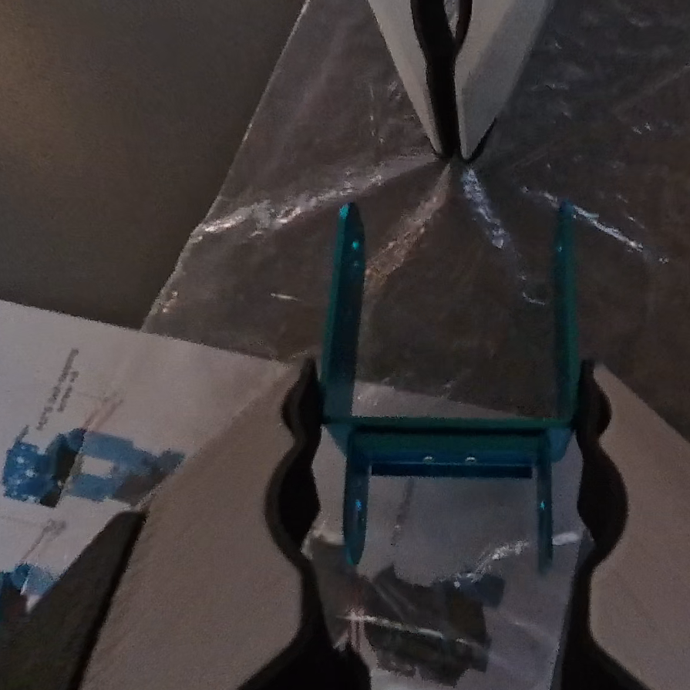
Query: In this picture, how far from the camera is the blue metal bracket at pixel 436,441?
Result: 12.8 centimetres.
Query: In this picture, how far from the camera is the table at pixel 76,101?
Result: 24.6 centimetres.
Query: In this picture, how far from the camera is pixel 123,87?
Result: 24.3 centimetres.
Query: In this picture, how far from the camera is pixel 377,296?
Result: 18.5 centimetres.
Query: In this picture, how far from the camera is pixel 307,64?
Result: 22.5 centimetres.
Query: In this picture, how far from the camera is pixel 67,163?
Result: 23.6 centimetres.
